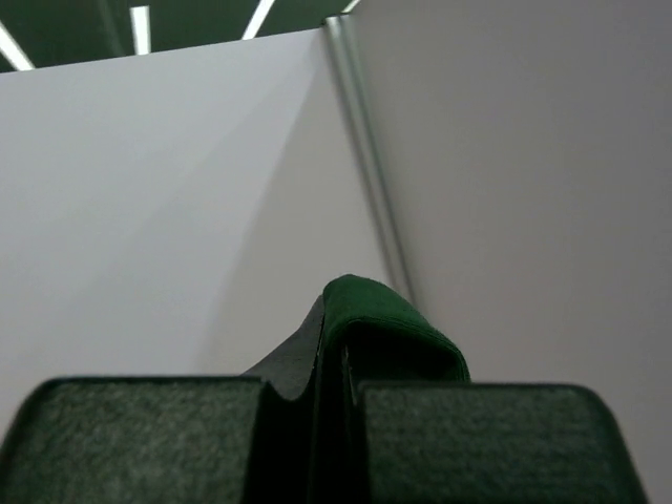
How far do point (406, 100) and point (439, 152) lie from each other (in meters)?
0.080

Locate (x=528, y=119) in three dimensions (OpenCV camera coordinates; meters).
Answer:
(0.164, -0.118, 0.356)

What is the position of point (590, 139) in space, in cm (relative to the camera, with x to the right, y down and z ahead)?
(19.2, -8.9, 31.3)

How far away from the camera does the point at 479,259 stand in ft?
1.510

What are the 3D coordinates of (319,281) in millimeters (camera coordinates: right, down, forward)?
(-28, 36, 550)

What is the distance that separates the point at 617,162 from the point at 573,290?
4.65 inches

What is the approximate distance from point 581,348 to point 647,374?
55 mm

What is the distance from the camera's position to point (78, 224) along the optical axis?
16.52 inches

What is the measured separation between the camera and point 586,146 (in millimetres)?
318

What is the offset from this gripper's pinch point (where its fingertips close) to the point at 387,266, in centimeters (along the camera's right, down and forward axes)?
(6.9, -0.1, 44.4)

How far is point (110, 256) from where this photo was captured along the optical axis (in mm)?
436

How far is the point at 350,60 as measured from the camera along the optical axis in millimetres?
538

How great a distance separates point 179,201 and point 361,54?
303mm

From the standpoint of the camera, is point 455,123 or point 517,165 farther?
point 455,123

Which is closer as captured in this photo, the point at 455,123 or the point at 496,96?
the point at 496,96

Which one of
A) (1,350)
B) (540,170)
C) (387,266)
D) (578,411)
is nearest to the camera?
(578,411)

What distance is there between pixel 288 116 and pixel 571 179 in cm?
33.0

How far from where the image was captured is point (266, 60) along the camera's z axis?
1.611 feet

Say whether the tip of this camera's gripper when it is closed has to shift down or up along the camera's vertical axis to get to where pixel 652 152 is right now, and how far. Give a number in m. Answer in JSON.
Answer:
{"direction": "up", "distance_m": 0.087}

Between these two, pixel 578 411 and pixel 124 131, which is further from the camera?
pixel 124 131

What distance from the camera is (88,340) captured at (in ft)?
1.420

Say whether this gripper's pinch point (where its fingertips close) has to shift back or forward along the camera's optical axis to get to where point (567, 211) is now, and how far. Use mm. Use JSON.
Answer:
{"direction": "forward", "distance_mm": 199}

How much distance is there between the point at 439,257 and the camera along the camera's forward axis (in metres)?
0.521

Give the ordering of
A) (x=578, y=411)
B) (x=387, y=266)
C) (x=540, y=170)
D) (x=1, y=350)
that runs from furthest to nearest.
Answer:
(x=387, y=266)
(x=1, y=350)
(x=540, y=170)
(x=578, y=411)

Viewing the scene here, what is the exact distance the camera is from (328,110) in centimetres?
53.6

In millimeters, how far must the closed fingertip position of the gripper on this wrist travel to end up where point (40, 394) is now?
118

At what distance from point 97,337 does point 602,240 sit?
0.495m
